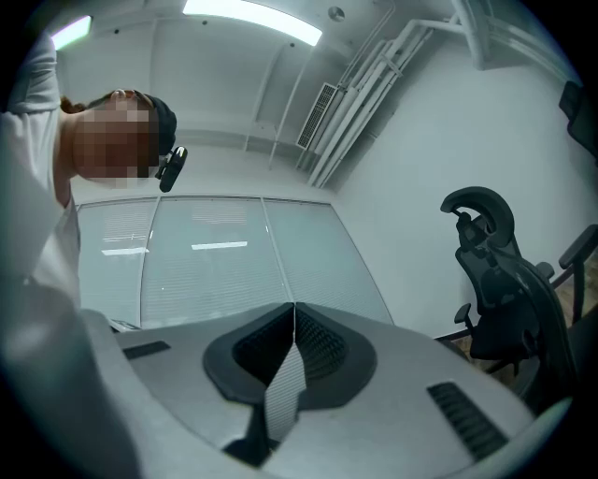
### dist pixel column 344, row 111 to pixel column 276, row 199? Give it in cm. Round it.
around 142 centimetres

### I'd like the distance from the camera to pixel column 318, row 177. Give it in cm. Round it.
around 216 centimetres

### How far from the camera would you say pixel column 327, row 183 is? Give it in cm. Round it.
around 251 centimetres

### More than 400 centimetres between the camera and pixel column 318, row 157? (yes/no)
no

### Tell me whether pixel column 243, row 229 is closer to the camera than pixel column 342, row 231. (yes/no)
yes

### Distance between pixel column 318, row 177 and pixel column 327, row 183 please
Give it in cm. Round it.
around 42 centimetres

